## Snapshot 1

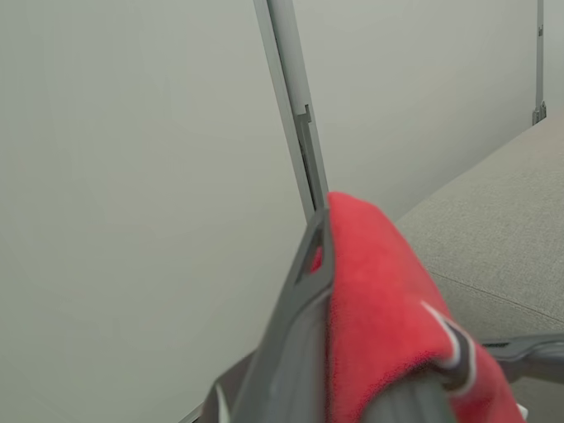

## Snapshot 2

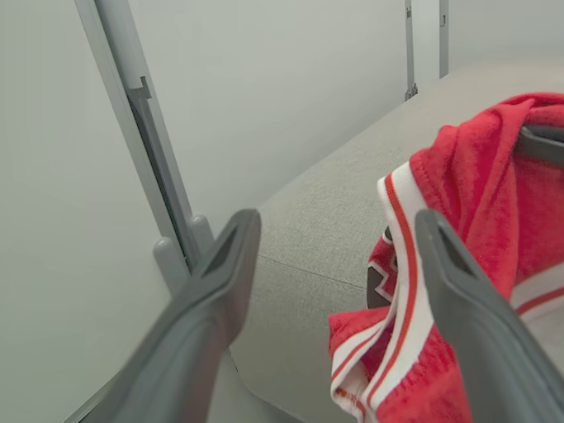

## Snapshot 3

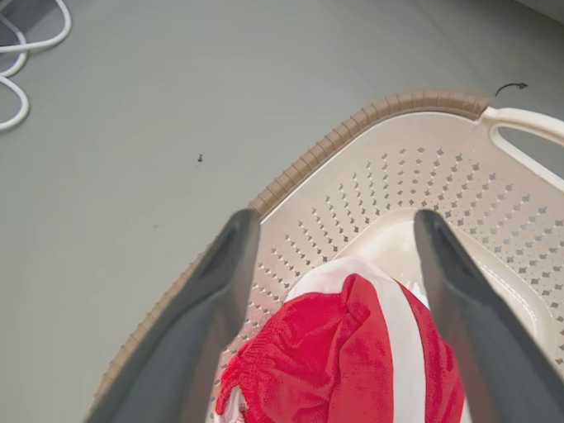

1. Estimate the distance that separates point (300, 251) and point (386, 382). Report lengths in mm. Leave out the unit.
105
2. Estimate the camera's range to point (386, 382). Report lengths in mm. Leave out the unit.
260
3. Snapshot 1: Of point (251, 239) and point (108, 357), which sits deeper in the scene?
point (251, 239)
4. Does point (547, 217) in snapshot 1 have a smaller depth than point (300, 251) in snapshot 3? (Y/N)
N.
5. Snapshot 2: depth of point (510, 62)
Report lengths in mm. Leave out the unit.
903
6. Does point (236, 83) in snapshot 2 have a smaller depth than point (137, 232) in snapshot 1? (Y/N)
N.
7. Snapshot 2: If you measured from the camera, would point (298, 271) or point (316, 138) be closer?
point (298, 271)
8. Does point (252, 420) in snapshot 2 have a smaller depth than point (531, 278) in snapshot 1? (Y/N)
N.
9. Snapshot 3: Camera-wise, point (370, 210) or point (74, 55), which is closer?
point (370, 210)
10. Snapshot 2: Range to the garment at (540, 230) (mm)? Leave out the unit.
127
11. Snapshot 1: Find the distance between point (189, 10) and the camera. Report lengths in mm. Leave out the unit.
588
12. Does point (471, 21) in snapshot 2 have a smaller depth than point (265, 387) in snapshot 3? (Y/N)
N.
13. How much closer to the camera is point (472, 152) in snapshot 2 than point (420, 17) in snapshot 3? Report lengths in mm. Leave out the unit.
297
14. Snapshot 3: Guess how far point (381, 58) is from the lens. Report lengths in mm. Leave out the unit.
422
